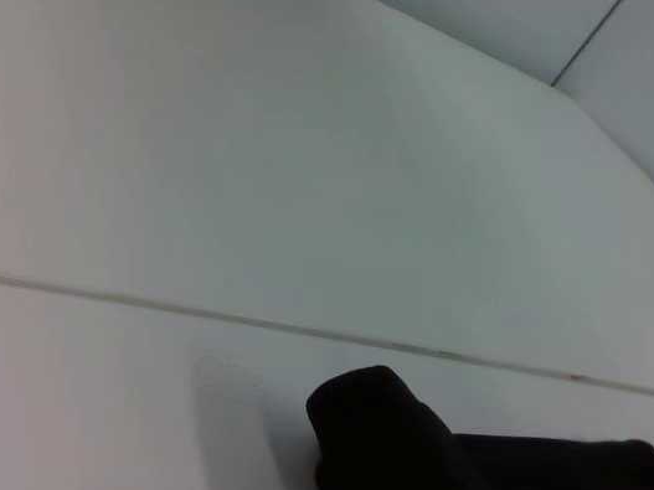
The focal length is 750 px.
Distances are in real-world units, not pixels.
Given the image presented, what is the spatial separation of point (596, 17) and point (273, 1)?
0.563 metres

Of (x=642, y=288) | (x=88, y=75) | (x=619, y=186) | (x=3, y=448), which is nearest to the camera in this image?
(x=3, y=448)

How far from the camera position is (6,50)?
15.44 inches

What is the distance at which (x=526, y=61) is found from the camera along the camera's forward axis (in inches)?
42.32

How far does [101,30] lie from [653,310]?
47.3 cm

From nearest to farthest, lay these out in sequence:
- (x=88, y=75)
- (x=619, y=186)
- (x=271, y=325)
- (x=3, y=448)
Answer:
(x=3, y=448), (x=271, y=325), (x=88, y=75), (x=619, y=186)

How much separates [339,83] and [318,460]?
0.399 meters

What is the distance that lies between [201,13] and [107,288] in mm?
340

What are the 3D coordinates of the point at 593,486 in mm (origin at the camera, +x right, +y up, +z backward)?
(122, -111, -350)

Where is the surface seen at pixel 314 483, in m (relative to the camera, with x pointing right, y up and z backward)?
(-0.005, -0.089, -0.284)

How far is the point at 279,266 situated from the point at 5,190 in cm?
13.0

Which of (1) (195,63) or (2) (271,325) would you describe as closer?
(2) (271,325)

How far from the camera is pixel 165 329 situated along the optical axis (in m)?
0.302

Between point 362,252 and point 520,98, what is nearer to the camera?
point 362,252

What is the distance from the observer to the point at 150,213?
35.3 cm

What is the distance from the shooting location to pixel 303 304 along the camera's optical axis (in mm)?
365

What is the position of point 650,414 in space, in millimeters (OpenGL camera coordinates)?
(203, -107, -479)

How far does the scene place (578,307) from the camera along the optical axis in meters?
0.546

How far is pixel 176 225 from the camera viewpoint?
1.174 ft

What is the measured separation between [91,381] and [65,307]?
0.035 meters

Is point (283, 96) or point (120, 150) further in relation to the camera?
point (283, 96)

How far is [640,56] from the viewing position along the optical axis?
1015 mm

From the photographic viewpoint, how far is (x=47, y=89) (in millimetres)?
385
